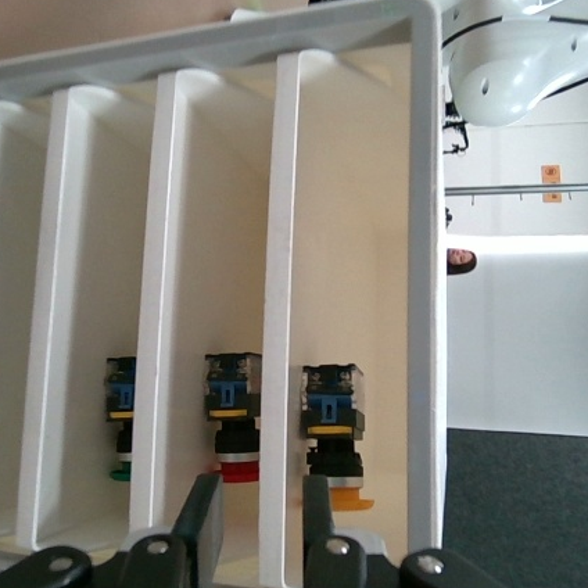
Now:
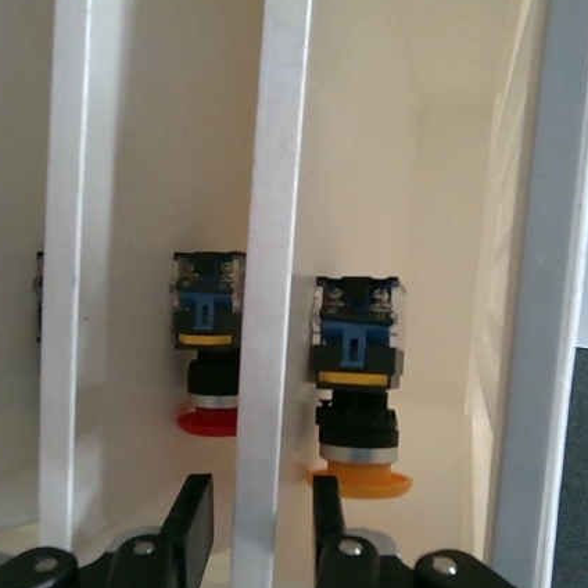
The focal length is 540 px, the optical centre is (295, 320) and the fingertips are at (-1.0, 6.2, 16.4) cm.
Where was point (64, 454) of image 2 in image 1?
[146, 490]
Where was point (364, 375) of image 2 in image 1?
[336, 426]
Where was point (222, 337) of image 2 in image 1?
[240, 411]
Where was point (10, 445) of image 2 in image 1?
[86, 500]
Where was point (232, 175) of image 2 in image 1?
[241, 300]
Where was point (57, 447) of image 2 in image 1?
[142, 490]
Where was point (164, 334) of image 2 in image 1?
[199, 412]
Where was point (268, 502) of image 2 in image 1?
[280, 519]
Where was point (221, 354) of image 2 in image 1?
[239, 423]
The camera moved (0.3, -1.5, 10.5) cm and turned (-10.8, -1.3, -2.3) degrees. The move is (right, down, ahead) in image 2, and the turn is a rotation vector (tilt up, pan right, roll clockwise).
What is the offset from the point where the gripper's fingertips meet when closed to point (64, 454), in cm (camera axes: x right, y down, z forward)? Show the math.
Match in image 1: (146, 490)
Lens distortion: small
Corrected for the turn = (146, 490) rotated by (10.8, 1.3, 2.3) degrees = (160, 377)
Shift in x = 160 - 64 = 96 px
Pixels from centre = 160 - 295 = -135 px
Depth = (focal length · move right - pixels from centre · move ahead) / shift = (540 · 0.3 - (-135) · 10.5) / 96 = (162 - (-1417.5)) / 96 = 1579.5 / 96 = 16.5 cm
Right of the camera = (x - centre x) · depth / focal length = (64 - 295) · 16.5 / 540 = -7.1 cm
Down from the camera = (y - centre y) · depth / focal length = (454 - 320) · 16.5 / 540 = 4.1 cm
Offset = (right, down, depth) - fingertips = (-7.1, 4.1, 16.5) - (-1.0, 6.2, 16.4) = (-6.1, -2.1, 0.1) cm
Would closing now pinch that exact spot? no
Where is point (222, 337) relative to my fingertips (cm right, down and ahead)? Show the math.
Match in image 1: (240, 411)
Lens distortion: small
Corrected for the turn = (240, 411) rotated by (10.8, 1.3, 2.3) degrees = (252, 306)
Shift in y = 306 - 337 = -31 px
Pixels from centre = 306 - 320 = -14 px
Depth = (focal length · move down - pixels from centre · move ahead) / shift = (540 · (-1.5) - (-14) · 10.5) / (-31) = (-810 - (-147)) / (-31) = -663 / (-31) = 21.4 cm
Right of the camera = (x - centre x) · depth / focal length = (222 - 295) · 21.4 / 540 = -2.9 cm
Down from the camera = (y - centre y) · depth / focal length = (337 - 320) · 21.4 / 540 = 0.7 cm
Offset = (right, down, depth) - fingertips = (-2.9, 0.7, 21.4) - (-1.0, 6.2, 16.4) = (-1.9, -5.5, 5.0) cm
Would closing now pinch that exact spot? no
